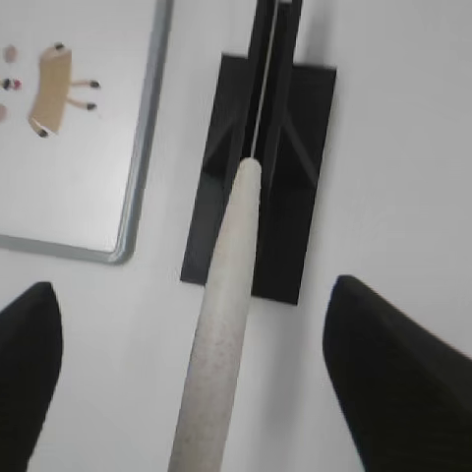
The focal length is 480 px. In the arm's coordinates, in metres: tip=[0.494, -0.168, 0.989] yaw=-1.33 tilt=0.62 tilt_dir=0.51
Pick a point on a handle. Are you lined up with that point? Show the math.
Handle: at (222, 335)
Going straight down, the gripper lands at: (221, 312)
Error right in the image ≈ 0.000 m
Error up in the image ≈ -0.008 m
Image right, in the arm's axes = (cos(yaw), sin(yaw)) = (cos(-1.33), sin(-1.33)) = (0.238, -0.971)
Image up, in the arm's axes = (-sin(yaw), cos(yaw)) = (0.971, 0.238)
Move = error right * image right + error up * image up = 0.000 * (0.238, -0.971) + (-0.008) * (0.971, 0.238) = (-0.008, -0.002) m
Target = tip + move = (0.494, -0.168) + (-0.008, -0.002) = (0.486, -0.170) m
Length of the move = sqrt((-0.008)^2 + (-0.002)^2) = 0.008 m
Lined up (within 0.02 m)? 0.008 < 0.02, so yes
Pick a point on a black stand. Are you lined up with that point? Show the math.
Black stand: at (296, 147)
Going straight down, the gripper lands at: (221, 312)
Error right in the image ≈ 0.033 m
Error up in the image ≈ 0.084 m
Image right, in the arm's axes = (cos(yaw), sin(yaw)) = (cos(-1.33), sin(-1.33)) = (0.238, -0.971)
Image up, in the arm's axes = (-sin(yaw), cos(yaw)) = (0.971, 0.238)
Move = error right * image right + error up * image up = 0.033 * (0.238, -0.971) + 0.084 * (0.971, 0.238) = (0.089, -0.012) m
Target = tip + move = (0.494, -0.168) + (0.089, -0.012) = (0.583, -0.180) m
Length of the move = sqrt(0.089^2 + (-0.012)^2) = 0.090 m
Lined up (within 0.02 m)? 0.090 >= 0.02, so no
